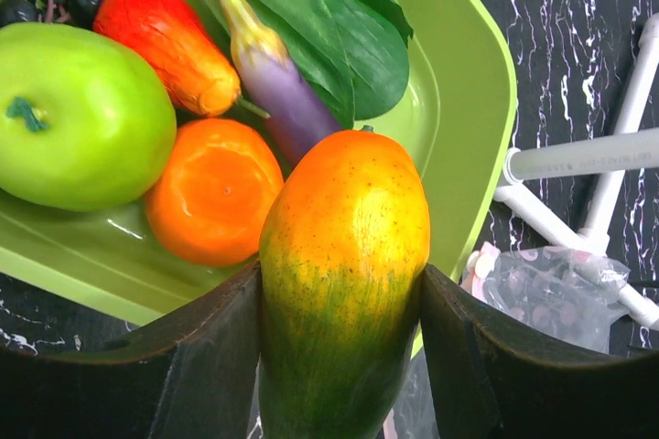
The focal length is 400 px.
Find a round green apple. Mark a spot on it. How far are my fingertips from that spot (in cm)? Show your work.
Where the fingertips would meet: pixel (341, 270), depth: about 14.9 cm
Round green apple: pixel (73, 127), depth: about 14.2 cm
Forward = object depth - fingertip depth = 14.2 - 14.9 = -0.7 cm
Right of the fingertips: about -9.8 cm
Down from the fingertips: about -5.3 cm
Total distance = sqrt(forward^2 + right^2 + down^2) = sqrt((-0.7)^2 + (-9.8)^2 + (-5.3)^2) = 11.2 cm
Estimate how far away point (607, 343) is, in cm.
49.4
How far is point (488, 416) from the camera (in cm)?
7.1
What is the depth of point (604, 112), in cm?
51.2
